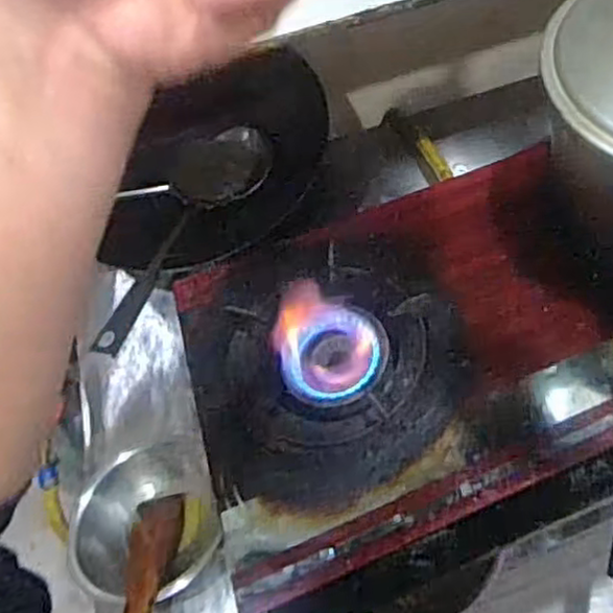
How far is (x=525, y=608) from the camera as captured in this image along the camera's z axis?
1368 mm

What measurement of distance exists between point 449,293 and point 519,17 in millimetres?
621

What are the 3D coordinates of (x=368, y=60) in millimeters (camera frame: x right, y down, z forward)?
(98, -407, 1147)

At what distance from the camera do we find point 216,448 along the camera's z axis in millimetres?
780

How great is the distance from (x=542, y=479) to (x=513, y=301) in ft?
0.611

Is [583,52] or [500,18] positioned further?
[500,18]

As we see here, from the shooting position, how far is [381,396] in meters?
0.761

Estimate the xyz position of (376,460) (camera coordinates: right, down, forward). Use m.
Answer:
(0.073, 0.148, 0.737)

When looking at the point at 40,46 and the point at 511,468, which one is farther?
the point at 511,468

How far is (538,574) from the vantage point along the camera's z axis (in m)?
1.363

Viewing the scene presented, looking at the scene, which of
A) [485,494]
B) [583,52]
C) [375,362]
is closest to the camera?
[583,52]

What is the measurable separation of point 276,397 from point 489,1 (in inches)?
29.84

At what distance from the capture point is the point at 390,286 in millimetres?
802

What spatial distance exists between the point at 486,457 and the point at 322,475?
0.528 feet

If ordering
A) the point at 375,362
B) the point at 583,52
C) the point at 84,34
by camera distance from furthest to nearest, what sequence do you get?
the point at 375,362
the point at 583,52
the point at 84,34

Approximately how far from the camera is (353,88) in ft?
3.793

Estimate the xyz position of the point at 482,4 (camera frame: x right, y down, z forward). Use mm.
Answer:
(289, -506, 1115)

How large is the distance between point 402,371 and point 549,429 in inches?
6.41

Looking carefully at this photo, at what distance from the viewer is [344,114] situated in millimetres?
1176

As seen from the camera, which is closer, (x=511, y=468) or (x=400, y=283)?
(x=511, y=468)

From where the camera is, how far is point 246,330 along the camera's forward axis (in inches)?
32.02

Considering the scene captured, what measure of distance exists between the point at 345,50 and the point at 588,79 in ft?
2.031

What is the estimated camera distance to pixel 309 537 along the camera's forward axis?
0.725 metres
